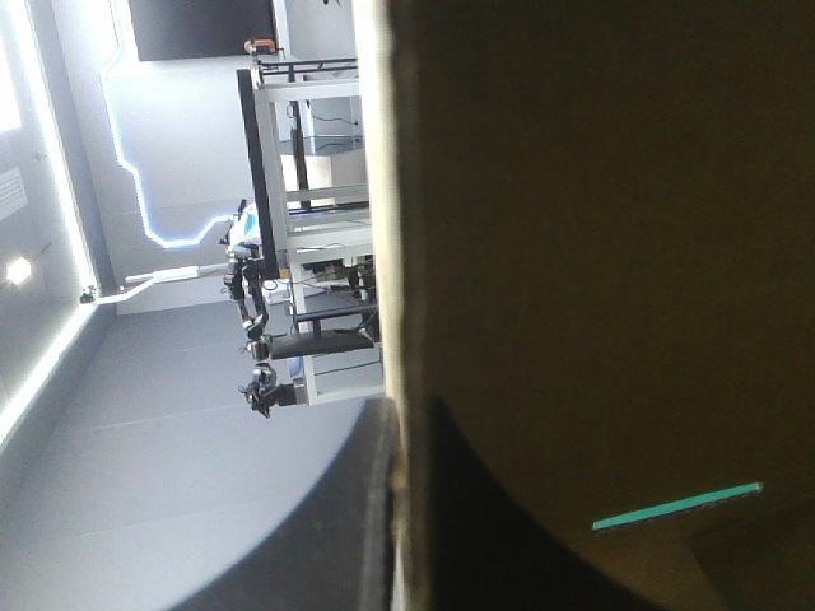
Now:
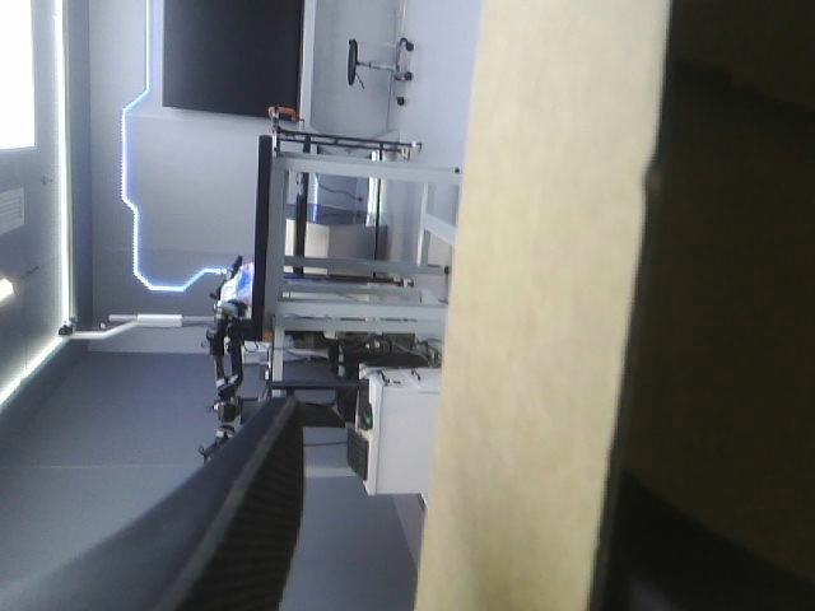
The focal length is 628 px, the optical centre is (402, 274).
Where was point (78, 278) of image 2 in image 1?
[92, 247]
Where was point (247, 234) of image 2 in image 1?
[246, 176]
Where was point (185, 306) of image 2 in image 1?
[201, 257]
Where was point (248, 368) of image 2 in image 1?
[273, 307]
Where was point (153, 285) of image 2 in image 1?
[167, 242]
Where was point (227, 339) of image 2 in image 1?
[245, 282]
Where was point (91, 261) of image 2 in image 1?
[101, 229]
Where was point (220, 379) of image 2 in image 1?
[246, 321]
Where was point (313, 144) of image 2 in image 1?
[298, 73]
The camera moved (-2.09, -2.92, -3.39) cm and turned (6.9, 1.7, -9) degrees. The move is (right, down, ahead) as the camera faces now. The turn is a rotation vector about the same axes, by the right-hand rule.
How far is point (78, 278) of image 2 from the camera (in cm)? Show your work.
In image 1: (92, 247)
Lens distortion: small
Without the rotation = (92, 247) rotated by (-6.9, -1.7, 9) degrees = (72, 272)
Shift in x = 72 - 78 = -6 px, too small to triangulate
Estimated depth: about 436.6 cm
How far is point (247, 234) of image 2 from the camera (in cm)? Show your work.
In image 1: (246, 176)
Lens distortion: small
Without the rotation = (246, 176) rotated by (-6.9, -1.7, 9) degrees = (240, 227)
Shift in x = 240 - 247 = -7 px, too small to triangulate
Estimated depth: about 453.9 cm
